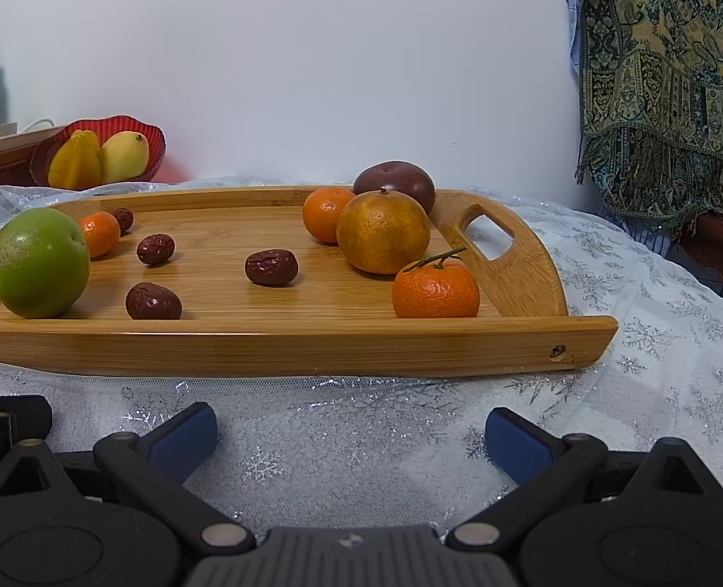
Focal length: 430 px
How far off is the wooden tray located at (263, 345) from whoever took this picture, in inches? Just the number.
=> 6.1
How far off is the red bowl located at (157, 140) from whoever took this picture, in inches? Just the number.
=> 22.4
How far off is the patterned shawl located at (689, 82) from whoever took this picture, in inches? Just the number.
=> 20.3
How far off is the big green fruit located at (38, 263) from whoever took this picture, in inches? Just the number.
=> 6.3
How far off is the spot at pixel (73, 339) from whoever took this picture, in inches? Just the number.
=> 5.8
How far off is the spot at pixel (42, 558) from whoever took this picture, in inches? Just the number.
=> 1.5
